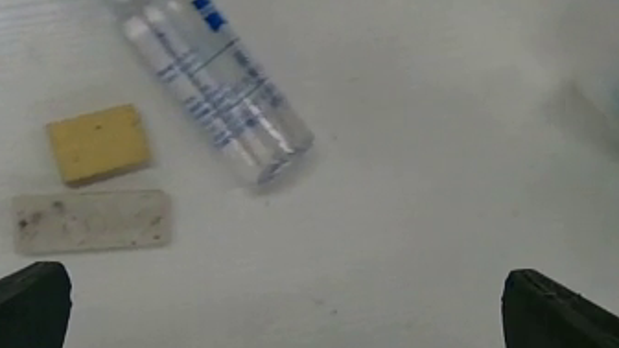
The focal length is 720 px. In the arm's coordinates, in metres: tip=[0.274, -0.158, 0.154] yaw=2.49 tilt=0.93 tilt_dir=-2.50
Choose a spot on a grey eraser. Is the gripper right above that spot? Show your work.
Grey eraser: pixel (76, 220)
Spot straight below the gripper: (173, 242)
Gap right in the image ≈ -0.036 m
Gap up in the image ≈ 0.009 m
Image right, in the arm's axes = (cos(yaw), sin(yaw)) = (cos(2.49), sin(2.49)) = (-0.795, 0.606)
Image up, in the arm's axes = (-sin(yaw), cos(yaw)) = (-0.606, -0.795)
Move = gap right * image right + gap up * image up = -0.036 * (-0.795, 0.606) + 0.009 * (-0.606, -0.795) = (0.023, -0.029) m
Goal = tip + move = (0.274, -0.158) + (0.023, -0.029) = (0.297, -0.187) m
Length of the move = sqrt(0.023^2 + (-0.029)^2) = 0.037 m
Lined up (within 0.02 m)? 0.037 >= 0.02, so no
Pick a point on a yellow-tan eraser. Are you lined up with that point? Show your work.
Yellow-tan eraser: pixel (104, 142)
Spot straight below the gripper: (173, 242)
Gap right in the image ≈ -0.026 m
Gap up in the image ≈ 0.036 m
Image right, in the arm's axes = (cos(yaw), sin(yaw)) = (cos(2.49), sin(2.49)) = (-0.795, 0.606)
Image up, in the arm's axes = (-sin(yaw), cos(yaw)) = (-0.606, -0.795)
Move = gap right * image right + gap up * image up = -0.026 * (-0.795, 0.606) + 0.036 * (-0.606, -0.795) = (-0.001, -0.044) m
Goal = tip + move = (0.274, -0.158) + (-0.001, -0.044) = (0.273, -0.202) m
Length of the move = sqrt((-0.001)^2 + (-0.044)^2) = 0.044 m
Lined up (within 0.02 m)? 0.044 >= 0.02, so no
